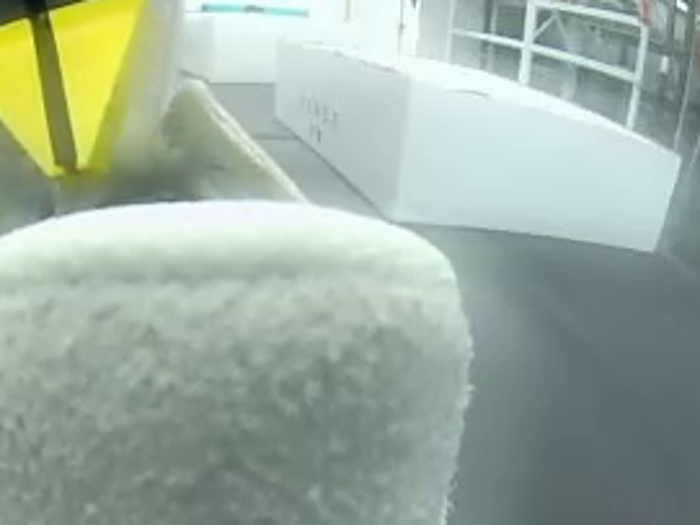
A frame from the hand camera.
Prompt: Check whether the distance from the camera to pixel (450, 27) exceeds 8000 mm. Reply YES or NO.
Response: NO

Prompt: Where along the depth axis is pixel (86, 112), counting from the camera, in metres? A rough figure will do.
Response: Somewhere near 0.10 m.

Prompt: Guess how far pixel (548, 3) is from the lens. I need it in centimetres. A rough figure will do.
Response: 367 cm, roughly.

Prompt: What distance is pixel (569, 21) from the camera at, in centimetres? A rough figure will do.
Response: The camera is 368 cm from pixel (569, 21).

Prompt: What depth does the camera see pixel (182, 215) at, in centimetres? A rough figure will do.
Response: That's 5 cm.

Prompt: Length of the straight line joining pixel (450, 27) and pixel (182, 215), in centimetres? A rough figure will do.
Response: 540 cm

